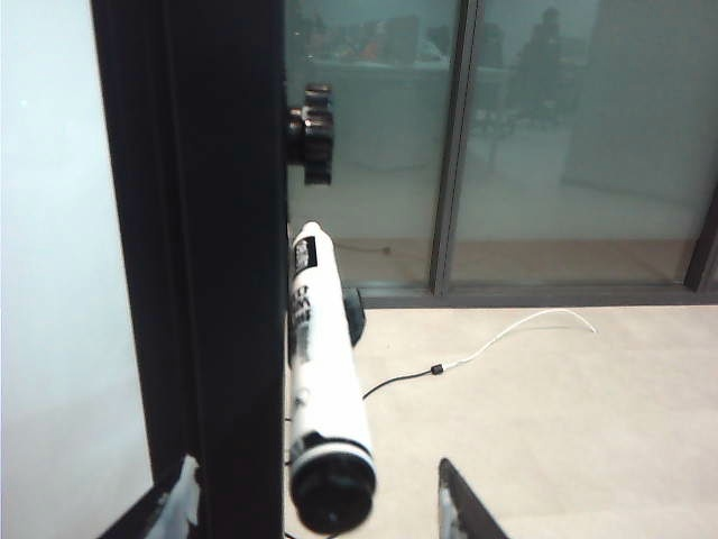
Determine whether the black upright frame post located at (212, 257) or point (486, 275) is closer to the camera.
The black upright frame post located at (212, 257).
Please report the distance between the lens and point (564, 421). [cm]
143.2 cm.
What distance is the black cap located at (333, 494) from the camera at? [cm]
8.5 cm.
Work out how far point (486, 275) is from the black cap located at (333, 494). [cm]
185.8 cm.
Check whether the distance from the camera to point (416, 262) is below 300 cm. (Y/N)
Y.
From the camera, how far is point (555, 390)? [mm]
1552 mm.
